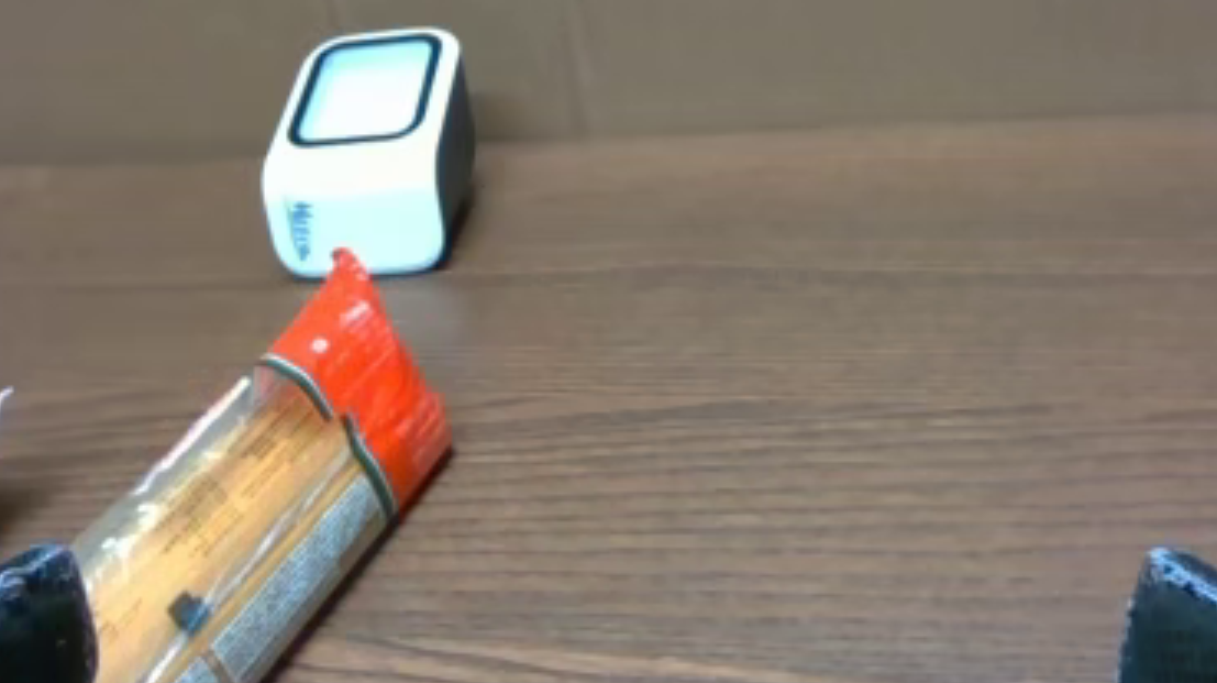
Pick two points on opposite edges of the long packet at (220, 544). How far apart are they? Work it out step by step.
True size ~ 6.3 cm
Edges: (143, 480), (308, 618)
Apparent size = sqrt((308 - 143)**2 + (618 - 480)**2) = 215 px
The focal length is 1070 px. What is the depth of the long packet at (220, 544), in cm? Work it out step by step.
Distance = focal length * true size / apparent size = 1070 * 6.3 / 215 = 31.4 cm
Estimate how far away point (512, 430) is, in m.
0.413
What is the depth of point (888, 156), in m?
0.580
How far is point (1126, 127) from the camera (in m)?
0.573
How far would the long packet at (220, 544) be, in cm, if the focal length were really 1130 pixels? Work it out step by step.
Distance = focal length * true size / apparent size = 1130 * 6.3 / 215 = 33.1 cm
